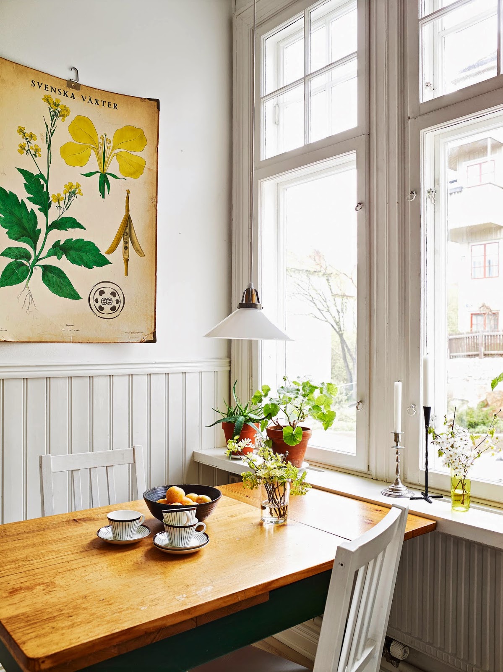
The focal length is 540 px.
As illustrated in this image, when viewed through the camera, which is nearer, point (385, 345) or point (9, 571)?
point (9, 571)

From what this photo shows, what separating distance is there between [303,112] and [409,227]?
2.97ft

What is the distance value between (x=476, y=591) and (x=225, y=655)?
849mm

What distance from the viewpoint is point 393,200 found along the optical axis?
2064 millimetres

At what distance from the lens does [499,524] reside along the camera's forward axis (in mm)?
1573

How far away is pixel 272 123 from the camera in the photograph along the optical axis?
270 cm

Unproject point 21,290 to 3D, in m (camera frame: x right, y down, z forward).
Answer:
(-0.91, -0.18, 2.14)

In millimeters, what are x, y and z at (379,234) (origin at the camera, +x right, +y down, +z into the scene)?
(498, -394, 2107)

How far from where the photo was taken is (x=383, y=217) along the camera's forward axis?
2.10m

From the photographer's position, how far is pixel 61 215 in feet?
7.41

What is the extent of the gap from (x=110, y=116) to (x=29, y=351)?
1.09 meters

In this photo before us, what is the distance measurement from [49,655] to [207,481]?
5.80ft

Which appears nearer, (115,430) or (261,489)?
(261,489)

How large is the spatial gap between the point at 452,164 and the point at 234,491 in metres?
1.45

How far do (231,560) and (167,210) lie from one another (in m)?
1.72

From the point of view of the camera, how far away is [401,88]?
2.04m

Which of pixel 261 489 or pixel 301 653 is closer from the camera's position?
pixel 261 489

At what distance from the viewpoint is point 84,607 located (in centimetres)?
113

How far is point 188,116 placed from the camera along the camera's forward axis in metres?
2.70

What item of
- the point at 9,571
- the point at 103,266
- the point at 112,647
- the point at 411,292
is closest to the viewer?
the point at 112,647

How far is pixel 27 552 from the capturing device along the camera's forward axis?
1.44m

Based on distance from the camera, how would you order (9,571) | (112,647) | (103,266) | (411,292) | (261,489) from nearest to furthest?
(112,647)
(9,571)
(261,489)
(411,292)
(103,266)

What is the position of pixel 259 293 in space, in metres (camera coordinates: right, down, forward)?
(0.04, -0.21, 2.71)
